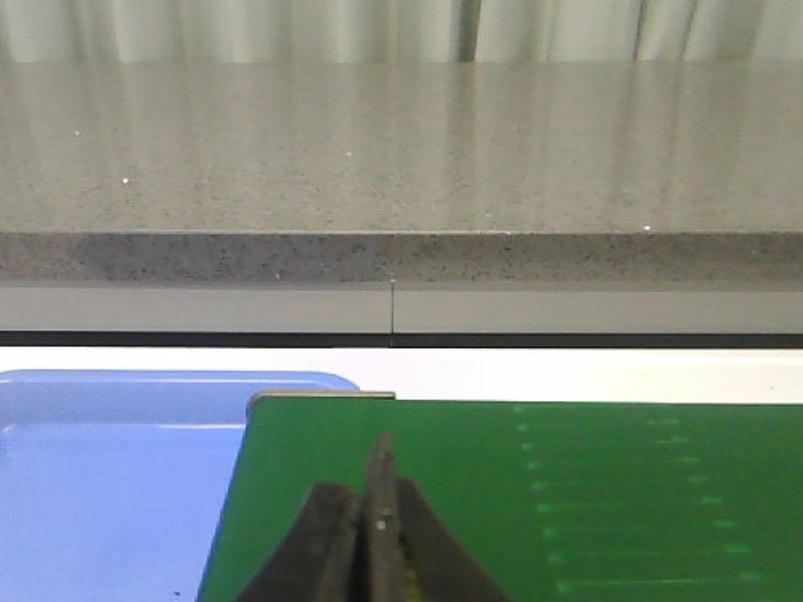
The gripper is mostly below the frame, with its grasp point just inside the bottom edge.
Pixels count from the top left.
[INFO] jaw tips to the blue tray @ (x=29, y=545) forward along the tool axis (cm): 26.2
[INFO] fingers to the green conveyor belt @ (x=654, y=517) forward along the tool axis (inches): 7.7
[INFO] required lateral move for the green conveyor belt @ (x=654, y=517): right
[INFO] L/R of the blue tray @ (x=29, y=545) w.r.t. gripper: left
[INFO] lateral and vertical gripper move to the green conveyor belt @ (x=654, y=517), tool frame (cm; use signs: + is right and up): [12.9, -11.3]
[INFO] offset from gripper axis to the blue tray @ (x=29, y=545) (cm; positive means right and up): [-17.0, -16.9]
